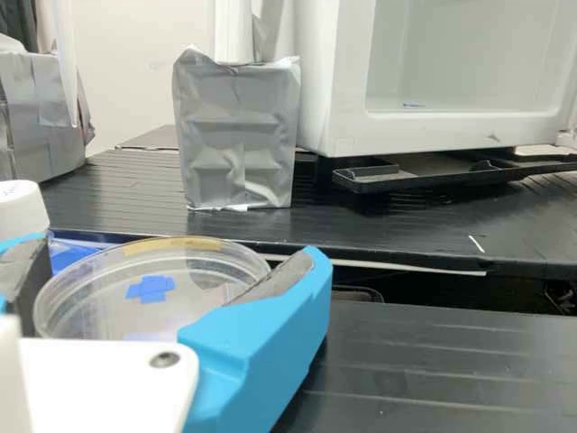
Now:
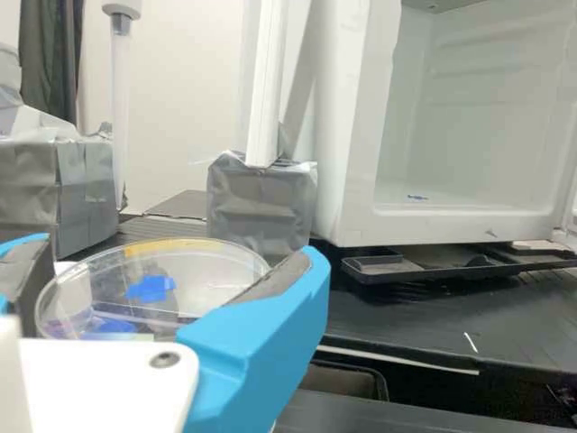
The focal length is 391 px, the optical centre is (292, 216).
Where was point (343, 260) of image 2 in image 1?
[335, 171]
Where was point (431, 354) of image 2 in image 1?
[434, 257]
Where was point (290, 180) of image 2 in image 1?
[269, 79]
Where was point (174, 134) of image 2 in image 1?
[147, 69]
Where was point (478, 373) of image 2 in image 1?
[485, 273]
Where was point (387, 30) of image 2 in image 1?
out of view
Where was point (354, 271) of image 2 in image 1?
[347, 181]
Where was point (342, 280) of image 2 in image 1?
[333, 197]
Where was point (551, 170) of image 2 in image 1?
[558, 66]
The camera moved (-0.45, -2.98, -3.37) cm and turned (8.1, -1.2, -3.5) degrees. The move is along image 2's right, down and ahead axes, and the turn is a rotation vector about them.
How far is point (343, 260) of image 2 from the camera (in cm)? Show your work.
Match in image 1: (335, 171)
Lens distortion: small
Corrected for the turn = (335, 171) rotated by (-8.1, 1.2, 3.5) degrees = (344, 229)
Parallax in y = 229 - 260 = -31 px
Pixels from centre = 229 - 216 = 13 px
Depth = (focal length * move down - pixels from centre * move ahead) / parallax = (391 * (-2.98) - 13 * (-3.37)) / (-31) = (-1165.18 - (-43.81)) / (-31) = -1121.37 / (-31) = 36.2 cm
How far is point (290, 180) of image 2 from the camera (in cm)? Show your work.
Match in image 1: (269, 79)
Lens distortion: small
Corrected for the turn = (269, 79) rotated by (-8.1, 1.2, 3.5) degrees = (284, 138)
Parallax in y = 138 - 180 = -42 px
Pixels from centre = 138 - 216 = -78 px
Depth = (focal length * move down - pixels from centre * move ahead) / parallax = (391 * (-2.98) - (-78) * (-3.37)) / (-42) = (-1165.18 - 262.86) / (-42) = -1428.04 / (-42) = 34.0 cm
